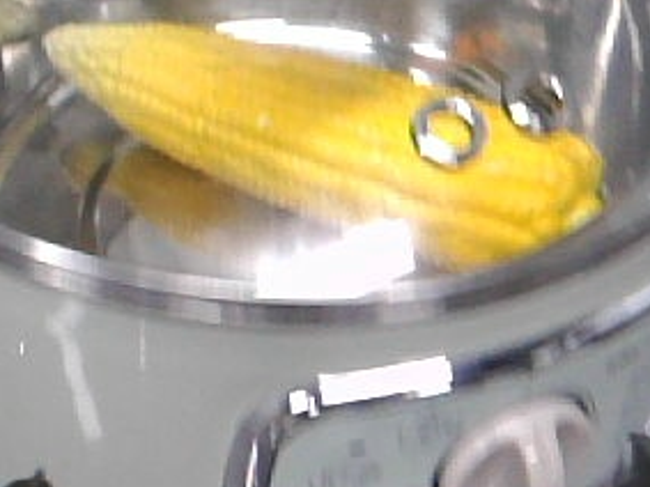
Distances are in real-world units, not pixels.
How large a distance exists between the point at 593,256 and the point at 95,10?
19.7 centimetres

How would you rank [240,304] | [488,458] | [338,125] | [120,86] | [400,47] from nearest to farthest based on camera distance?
1. [240,304]
2. [488,458]
3. [338,125]
4. [120,86]
5. [400,47]

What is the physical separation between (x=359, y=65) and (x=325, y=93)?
0.060 ft

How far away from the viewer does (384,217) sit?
0.313 metres

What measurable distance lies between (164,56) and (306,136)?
54mm

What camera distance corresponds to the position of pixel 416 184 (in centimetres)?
30.5

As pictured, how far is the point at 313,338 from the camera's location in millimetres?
214

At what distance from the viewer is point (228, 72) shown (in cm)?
33.2

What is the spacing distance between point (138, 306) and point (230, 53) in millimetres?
140

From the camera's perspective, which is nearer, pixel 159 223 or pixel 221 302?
pixel 221 302

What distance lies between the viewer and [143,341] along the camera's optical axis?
0.220 metres

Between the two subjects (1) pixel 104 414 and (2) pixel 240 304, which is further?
(1) pixel 104 414

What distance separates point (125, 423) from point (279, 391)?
38mm

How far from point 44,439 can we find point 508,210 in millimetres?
131

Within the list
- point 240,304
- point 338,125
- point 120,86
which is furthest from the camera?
point 120,86

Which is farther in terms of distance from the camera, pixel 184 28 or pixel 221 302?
pixel 184 28

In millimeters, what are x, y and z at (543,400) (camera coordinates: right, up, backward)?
(46, -33, -236)

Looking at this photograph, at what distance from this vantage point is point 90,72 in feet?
1.150

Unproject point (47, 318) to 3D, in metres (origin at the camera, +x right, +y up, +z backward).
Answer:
(-0.055, -0.015, -0.225)

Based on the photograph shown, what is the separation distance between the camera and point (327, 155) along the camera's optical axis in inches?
12.42

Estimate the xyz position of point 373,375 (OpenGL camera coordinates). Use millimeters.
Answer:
(10, -26, -221)

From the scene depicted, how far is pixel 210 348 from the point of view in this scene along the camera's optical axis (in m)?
0.217

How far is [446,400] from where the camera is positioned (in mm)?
227
